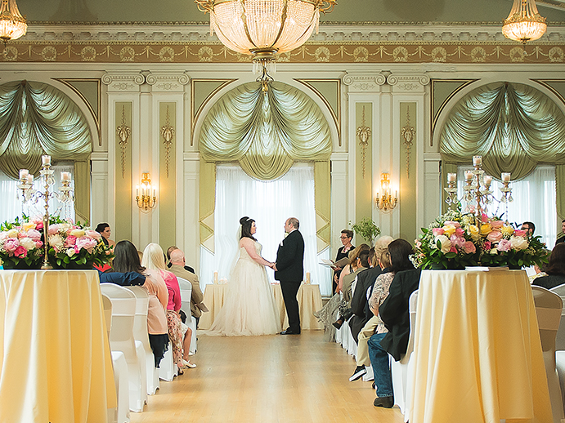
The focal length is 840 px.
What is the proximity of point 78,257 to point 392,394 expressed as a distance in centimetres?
260

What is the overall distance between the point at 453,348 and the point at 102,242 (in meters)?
2.09

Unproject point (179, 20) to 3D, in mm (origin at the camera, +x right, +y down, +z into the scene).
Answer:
(-1517, -2820, 12270)

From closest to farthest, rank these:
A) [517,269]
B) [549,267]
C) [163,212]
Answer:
[517,269] → [549,267] → [163,212]

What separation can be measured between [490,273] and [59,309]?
7.76 ft

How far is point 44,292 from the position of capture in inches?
179

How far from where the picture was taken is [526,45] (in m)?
12.6

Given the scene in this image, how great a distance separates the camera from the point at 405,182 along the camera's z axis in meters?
12.4

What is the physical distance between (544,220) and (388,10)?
12.8ft

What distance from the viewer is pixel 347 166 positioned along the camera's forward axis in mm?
12386

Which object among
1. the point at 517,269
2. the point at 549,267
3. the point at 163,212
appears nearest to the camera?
the point at 517,269

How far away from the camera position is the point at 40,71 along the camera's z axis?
12.3m

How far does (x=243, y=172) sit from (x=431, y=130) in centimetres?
289

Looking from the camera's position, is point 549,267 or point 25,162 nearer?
point 549,267

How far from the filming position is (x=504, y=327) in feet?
15.0

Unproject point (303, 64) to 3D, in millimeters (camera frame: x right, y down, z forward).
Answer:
(313, -2191, 12439)

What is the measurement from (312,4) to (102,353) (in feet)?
11.6

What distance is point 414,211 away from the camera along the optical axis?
40.4 feet

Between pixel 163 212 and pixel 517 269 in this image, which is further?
pixel 163 212

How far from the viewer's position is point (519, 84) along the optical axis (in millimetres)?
12579

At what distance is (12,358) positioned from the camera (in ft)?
14.7

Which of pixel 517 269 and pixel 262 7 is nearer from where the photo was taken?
pixel 517 269

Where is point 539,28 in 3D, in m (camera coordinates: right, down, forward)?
(3.17, -2.27, 10.44)
